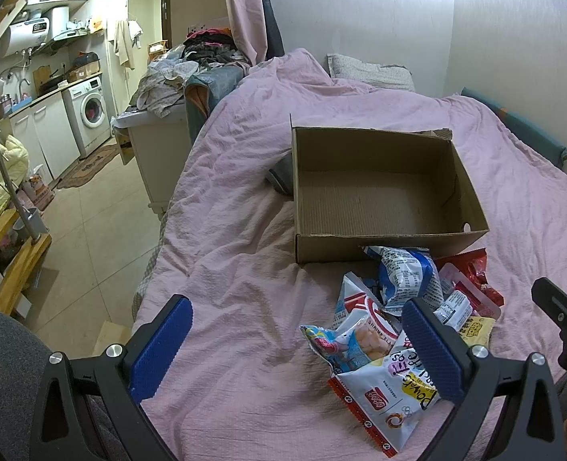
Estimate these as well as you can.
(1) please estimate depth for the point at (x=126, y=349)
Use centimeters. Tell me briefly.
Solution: Seen from the camera, the point at (x=126, y=349) lies at a depth of 7 centimeters.
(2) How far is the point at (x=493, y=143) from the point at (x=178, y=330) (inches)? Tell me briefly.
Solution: Taking depth into account, the point at (x=493, y=143) and the point at (x=178, y=330) are 46 inches apart.
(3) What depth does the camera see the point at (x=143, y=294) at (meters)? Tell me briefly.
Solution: The point at (x=143, y=294) appears at a camera distance of 0.34 meters.
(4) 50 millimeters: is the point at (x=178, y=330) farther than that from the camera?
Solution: yes
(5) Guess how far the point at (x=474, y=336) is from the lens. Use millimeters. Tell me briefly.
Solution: The camera sees the point at (x=474, y=336) at a depth of 180 millimeters.
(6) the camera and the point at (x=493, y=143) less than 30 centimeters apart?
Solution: no
